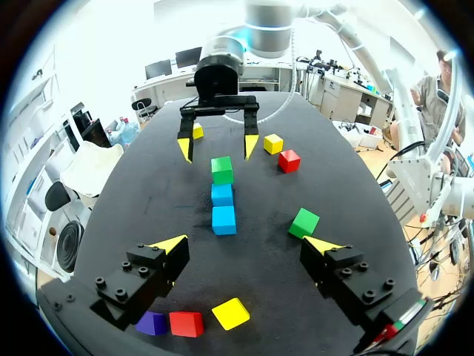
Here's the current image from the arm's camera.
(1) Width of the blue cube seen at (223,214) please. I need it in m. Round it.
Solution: 0.03 metres.
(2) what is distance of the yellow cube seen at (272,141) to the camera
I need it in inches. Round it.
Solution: 13 inches.
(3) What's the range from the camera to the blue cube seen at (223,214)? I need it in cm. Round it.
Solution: 21 centimetres.
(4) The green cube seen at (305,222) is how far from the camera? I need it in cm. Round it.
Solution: 19 centimetres.
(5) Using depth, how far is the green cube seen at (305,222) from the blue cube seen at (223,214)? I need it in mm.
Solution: 113 millimetres.
